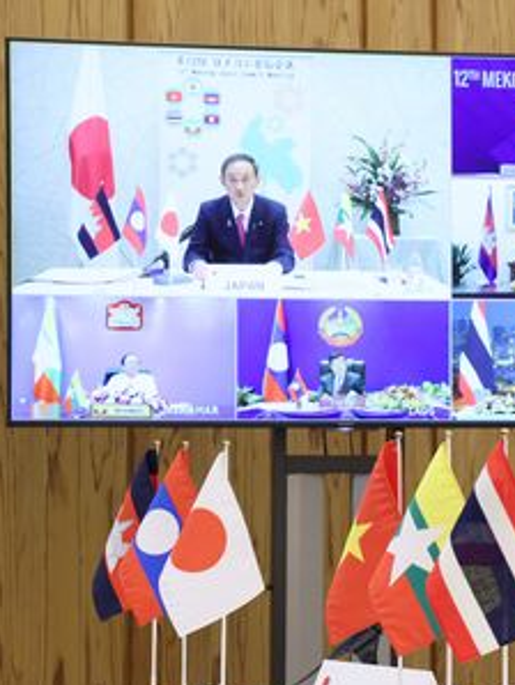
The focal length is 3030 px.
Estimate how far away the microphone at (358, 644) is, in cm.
571.9
